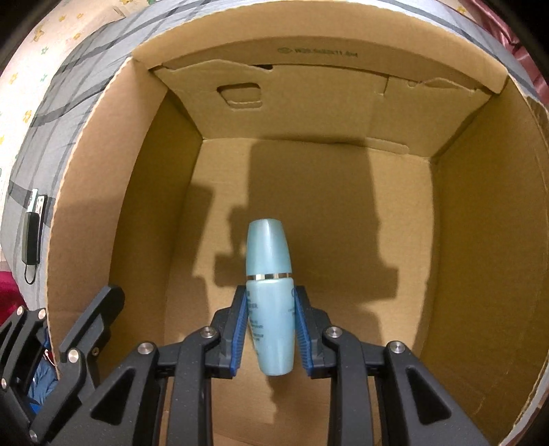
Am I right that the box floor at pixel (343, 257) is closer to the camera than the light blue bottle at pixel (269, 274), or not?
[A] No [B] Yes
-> [A]
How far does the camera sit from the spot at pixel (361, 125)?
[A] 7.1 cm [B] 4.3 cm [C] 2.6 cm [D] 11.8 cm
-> [D]
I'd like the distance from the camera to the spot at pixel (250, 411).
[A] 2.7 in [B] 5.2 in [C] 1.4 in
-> [B]
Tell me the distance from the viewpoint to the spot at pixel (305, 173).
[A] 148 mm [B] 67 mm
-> [A]
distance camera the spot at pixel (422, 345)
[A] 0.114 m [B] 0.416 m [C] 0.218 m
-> [A]
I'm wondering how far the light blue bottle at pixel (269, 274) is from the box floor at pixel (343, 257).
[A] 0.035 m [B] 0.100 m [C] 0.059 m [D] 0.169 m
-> [C]
